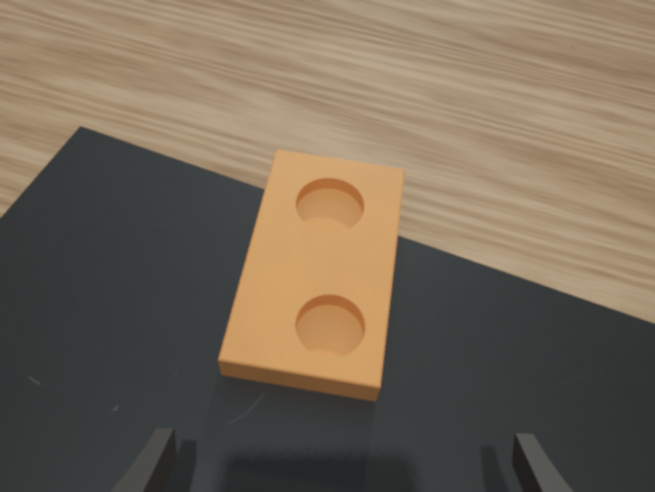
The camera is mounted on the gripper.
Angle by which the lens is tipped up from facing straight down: 34°
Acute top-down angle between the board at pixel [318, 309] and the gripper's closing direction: 82°
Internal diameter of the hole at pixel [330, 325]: 2 cm
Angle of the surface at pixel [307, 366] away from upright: 90°
